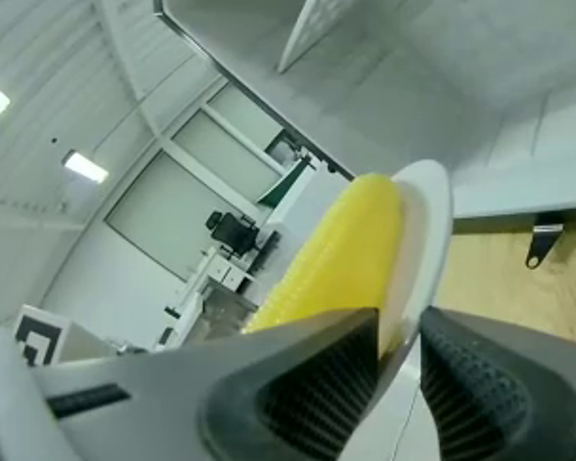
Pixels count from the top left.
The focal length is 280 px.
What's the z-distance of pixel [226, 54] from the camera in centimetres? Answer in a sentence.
That's 31.5 cm.
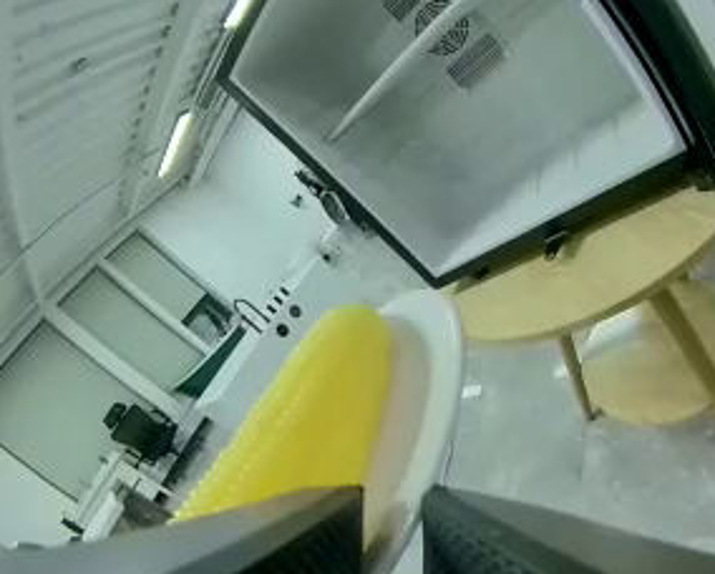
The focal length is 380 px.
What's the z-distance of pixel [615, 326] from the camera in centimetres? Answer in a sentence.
That's 78.0 cm.
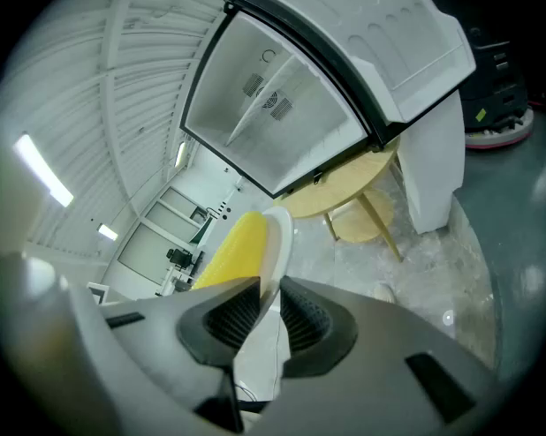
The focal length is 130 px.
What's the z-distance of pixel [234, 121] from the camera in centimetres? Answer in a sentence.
That's 49.2 cm.
